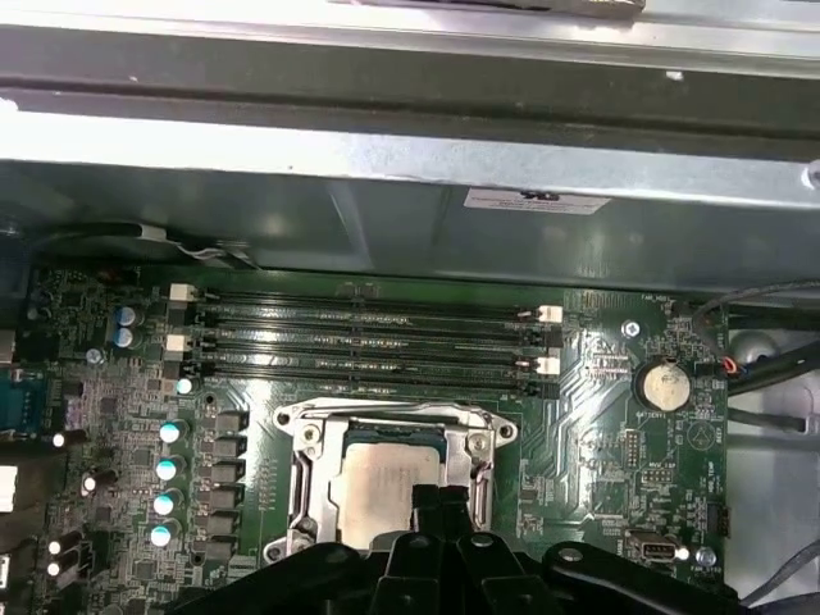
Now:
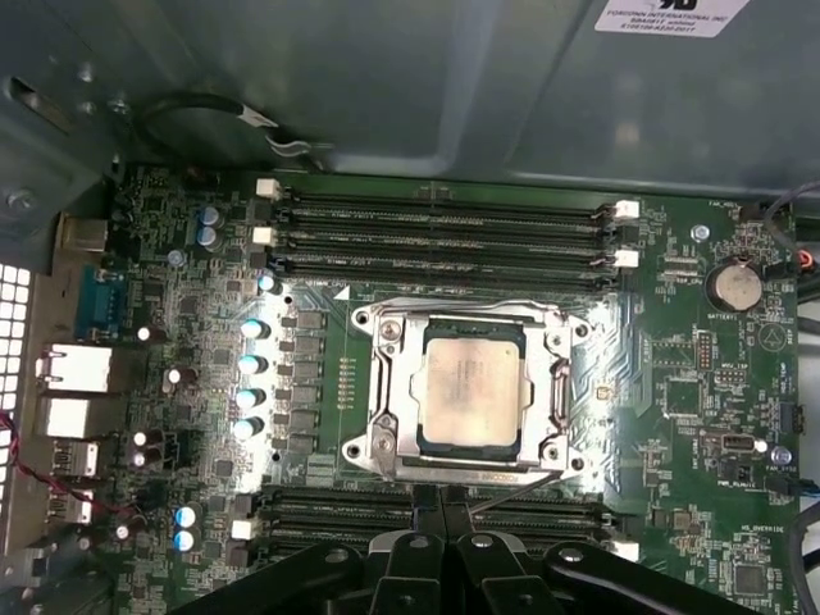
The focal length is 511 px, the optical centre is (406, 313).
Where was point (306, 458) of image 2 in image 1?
[227, 560]
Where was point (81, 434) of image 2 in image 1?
out of view
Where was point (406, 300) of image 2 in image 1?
[328, 401]
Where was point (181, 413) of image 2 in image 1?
[101, 515]
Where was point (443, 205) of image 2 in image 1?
[366, 303]
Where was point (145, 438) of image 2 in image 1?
[60, 546]
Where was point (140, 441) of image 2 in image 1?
[54, 550]
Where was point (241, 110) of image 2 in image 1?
[140, 232]
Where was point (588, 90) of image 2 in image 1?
[483, 233]
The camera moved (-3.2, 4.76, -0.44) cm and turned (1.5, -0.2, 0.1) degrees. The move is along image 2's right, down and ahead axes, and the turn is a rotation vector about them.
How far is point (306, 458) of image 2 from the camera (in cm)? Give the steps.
In image 1: (227, 560)
Lens distortion: small
Without the rotation = (227, 560) rotated by (-1.5, 0.2, -0.1) degrees = (227, 577)
Shift in y = 577 - 458 = 119 px
Pixels from centre = 577 - 313 = 264 px
Depth = (focal length * move down - pixels from centre * move ahead) / shift = (511 * 4.76 - 264 * (-0.44)) / 119 = (2432.36 - (-116.16)) / 119 = 2548.52 / 119 = 21.4 cm
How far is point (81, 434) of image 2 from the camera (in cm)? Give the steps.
In image 1: out of view, so can't triangulate
Depth by eye ≈ 18.5 cm
